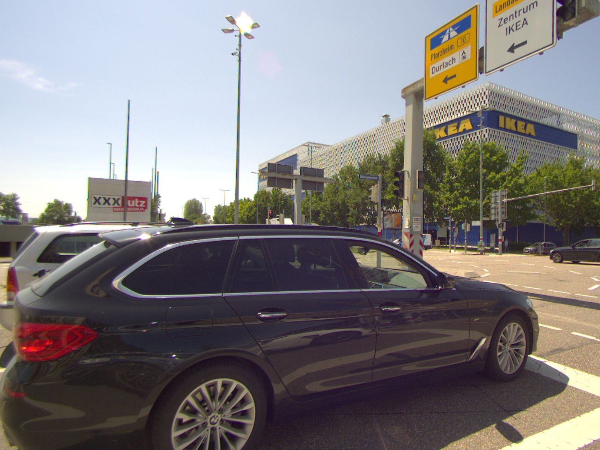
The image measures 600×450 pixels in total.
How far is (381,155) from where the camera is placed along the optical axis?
75.5 m

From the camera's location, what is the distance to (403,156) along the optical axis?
11.4 meters

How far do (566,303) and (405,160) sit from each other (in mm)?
5753

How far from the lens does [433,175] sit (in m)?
63.0

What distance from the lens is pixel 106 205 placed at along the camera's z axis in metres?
33.9

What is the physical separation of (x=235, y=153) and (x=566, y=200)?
48.1 metres

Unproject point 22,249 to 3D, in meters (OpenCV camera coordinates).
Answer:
(-3.15, 0.26, 4.41)

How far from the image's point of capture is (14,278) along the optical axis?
4273 millimetres

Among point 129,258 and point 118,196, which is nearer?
point 129,258

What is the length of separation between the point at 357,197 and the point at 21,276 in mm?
66999

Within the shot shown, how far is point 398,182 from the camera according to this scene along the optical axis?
11.2 metres

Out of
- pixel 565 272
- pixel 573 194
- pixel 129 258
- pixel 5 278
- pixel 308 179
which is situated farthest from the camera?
pixel 573 194

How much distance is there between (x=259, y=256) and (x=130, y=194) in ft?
116

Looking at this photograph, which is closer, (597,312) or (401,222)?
(597,312)

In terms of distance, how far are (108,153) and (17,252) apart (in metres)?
59.8

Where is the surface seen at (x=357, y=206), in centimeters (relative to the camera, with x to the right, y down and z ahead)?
(1117, -340, 7101)

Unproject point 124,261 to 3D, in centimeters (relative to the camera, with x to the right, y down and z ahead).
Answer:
(-103, 21, 224)

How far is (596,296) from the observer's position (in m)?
7.99

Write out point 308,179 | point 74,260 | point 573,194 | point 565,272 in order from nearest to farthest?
point 74,260, point 565,272, point 308,179, point 573,194

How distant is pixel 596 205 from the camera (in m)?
54.1

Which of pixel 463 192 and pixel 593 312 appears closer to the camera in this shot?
pixel 593 312

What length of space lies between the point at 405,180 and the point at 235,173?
14361mm

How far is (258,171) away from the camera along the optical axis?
2707 cm
